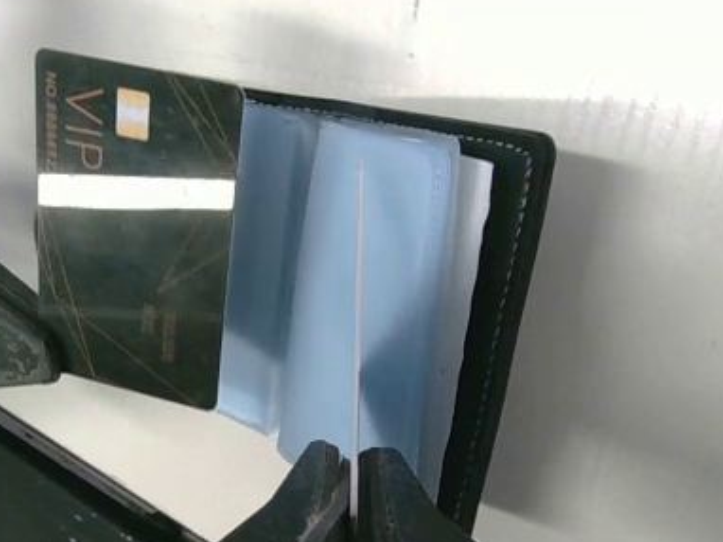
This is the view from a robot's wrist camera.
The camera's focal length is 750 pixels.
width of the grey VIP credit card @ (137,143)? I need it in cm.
5.1 cm
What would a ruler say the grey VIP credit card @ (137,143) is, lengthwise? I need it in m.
0.085 m
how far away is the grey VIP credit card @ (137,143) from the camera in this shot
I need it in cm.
18.6 cm
